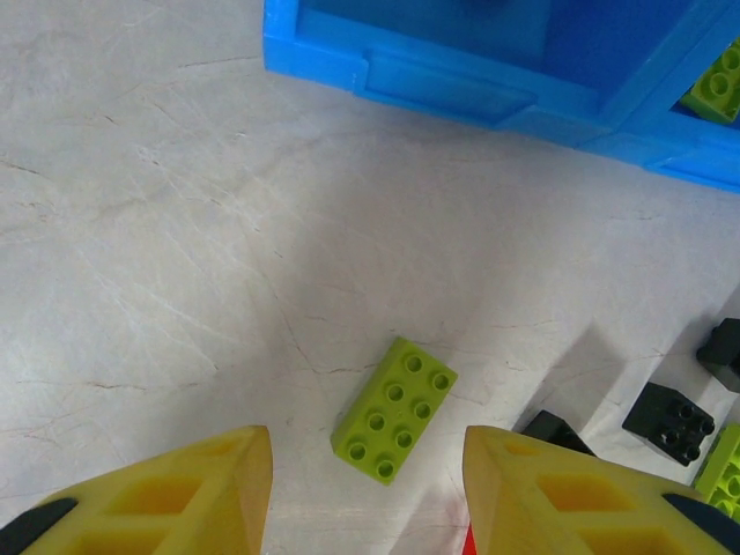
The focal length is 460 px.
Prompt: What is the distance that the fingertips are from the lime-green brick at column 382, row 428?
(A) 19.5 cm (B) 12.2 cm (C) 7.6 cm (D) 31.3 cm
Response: B

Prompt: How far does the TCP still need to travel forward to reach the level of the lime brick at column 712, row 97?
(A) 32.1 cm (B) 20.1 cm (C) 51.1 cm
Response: B

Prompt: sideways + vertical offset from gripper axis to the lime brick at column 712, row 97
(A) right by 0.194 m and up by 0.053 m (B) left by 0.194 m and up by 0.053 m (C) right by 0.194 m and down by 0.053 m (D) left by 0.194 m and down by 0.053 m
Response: A

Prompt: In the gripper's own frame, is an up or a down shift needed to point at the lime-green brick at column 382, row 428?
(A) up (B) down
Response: B

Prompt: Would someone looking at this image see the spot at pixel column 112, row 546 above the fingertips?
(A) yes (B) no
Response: B

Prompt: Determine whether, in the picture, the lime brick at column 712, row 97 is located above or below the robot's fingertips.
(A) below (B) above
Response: B

